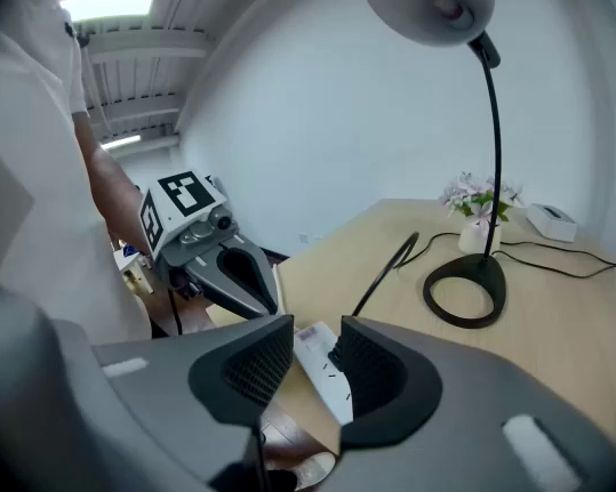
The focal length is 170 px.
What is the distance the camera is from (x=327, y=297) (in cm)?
32.4

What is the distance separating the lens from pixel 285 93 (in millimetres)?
1013

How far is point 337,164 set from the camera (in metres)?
1.039

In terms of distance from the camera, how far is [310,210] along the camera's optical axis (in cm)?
139.5

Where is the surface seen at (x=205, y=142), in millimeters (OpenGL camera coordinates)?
(-1703, 1659, -2296)

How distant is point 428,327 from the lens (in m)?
0.210

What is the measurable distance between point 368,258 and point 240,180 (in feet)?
6.668

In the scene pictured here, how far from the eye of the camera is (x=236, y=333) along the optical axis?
0.072 metres

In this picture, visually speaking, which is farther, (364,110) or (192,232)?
(364,110)

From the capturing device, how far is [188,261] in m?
0.154

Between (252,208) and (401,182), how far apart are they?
5.699 ft

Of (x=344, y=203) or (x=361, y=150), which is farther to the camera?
(x=344, y=203)

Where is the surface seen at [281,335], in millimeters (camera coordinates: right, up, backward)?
(-15, -51, -93)

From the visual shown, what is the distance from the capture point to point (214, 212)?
17.8cm

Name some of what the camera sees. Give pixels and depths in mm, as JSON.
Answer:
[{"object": "strip", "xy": [324, 368], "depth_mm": 173}]

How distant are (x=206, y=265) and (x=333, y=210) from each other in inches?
45.09

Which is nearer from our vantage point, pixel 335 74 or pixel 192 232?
pixel 192 232

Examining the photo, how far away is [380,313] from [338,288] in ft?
0.326
